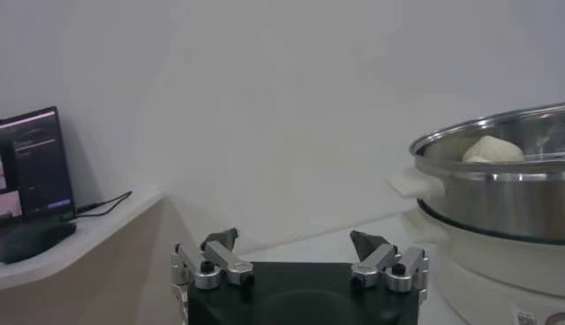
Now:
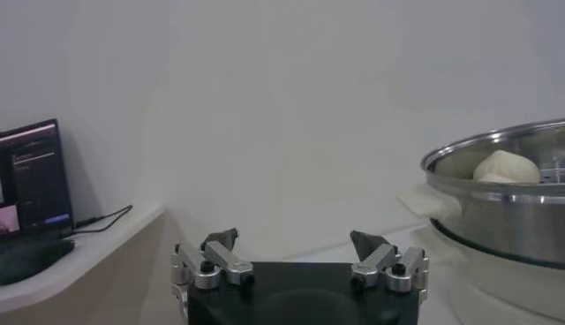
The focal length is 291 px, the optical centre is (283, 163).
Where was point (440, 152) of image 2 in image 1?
[429, 138]
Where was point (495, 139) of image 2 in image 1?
[483, 125]
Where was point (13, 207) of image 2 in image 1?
[16, 192]
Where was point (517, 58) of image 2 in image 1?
[510, 47]
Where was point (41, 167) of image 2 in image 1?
[42, 153]
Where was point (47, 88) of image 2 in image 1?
[46, 76]
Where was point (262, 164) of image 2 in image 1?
[259, 151]
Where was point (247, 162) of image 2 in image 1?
[244, 150]
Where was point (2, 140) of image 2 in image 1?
[3, 127]
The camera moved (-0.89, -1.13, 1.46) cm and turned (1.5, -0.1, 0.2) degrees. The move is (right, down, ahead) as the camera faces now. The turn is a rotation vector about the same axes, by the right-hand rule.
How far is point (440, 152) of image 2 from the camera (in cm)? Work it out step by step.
Same point in image 1: (429, 138)
Lens distortion: small
Corrected for the turn = (429, 138) rotated by (-1.5, 0.1, -0.2) degrees = (429, 145)
Shift in x = 429 - 440 = -11 px
Pixels from centre = 429 - 283 = 146 px
Depth = (focal length * move right - pixels from centre * move ahead) / shift = (291 * (-0.89) - 146 * 1.46) / (-11) = (-258.99 - 213.16) / (-11) = -472.15 / (-11) = 42.9 cm
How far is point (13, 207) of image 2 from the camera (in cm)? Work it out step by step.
Same point in image 1: (16, 192)
Lens distortion: small
Corrected for the turn = (16, 192) rotated by (-1.5, 0.1, -0.2) degrees = (16, 201)
Shift in y = 201 - 207 = -6 px, too small to triangulate
Depth by eye: about 63.4 cm
